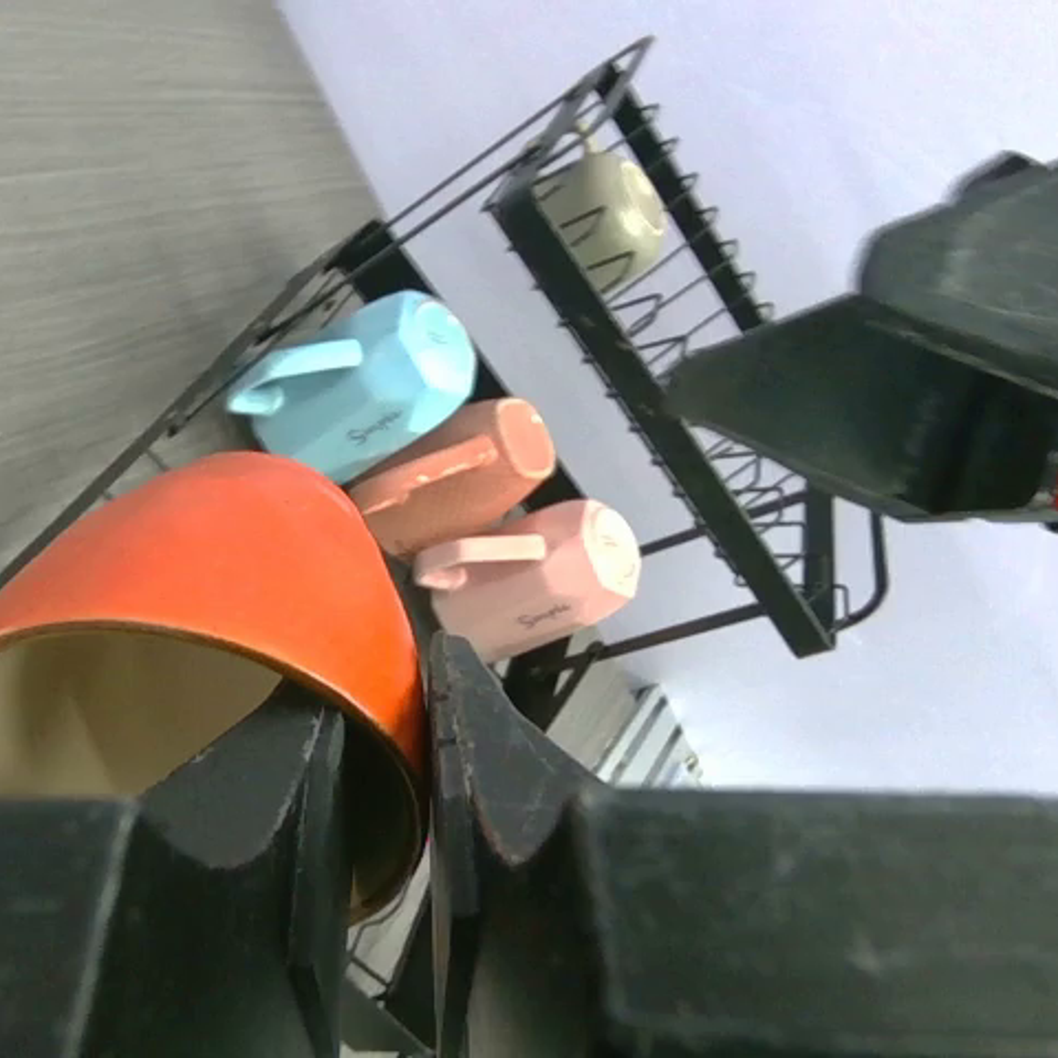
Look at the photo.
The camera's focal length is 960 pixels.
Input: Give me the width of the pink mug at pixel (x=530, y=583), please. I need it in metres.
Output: Best guess: 0.075 m.
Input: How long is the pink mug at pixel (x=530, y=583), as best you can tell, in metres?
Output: That's around 0.128 m.
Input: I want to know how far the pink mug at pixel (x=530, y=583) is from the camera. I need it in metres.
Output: It's about 0.558 m away.
